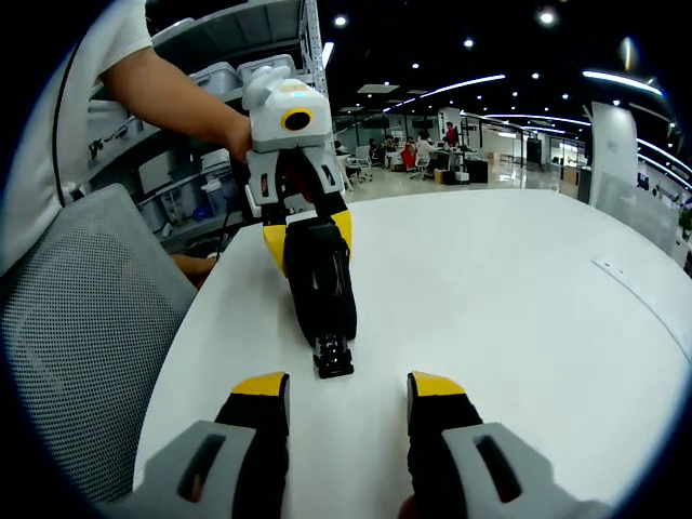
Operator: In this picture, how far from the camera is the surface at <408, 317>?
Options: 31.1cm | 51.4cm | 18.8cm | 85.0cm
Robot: 18.8cm
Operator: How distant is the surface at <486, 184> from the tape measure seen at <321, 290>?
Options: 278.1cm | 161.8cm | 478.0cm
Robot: 478.0cm
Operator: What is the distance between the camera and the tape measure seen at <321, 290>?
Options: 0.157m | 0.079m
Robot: 0.157m
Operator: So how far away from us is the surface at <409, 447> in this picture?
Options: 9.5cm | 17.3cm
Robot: 9.5cm
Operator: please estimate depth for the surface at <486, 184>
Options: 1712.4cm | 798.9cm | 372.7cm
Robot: 372.7cm
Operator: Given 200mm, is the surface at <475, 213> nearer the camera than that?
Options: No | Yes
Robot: No
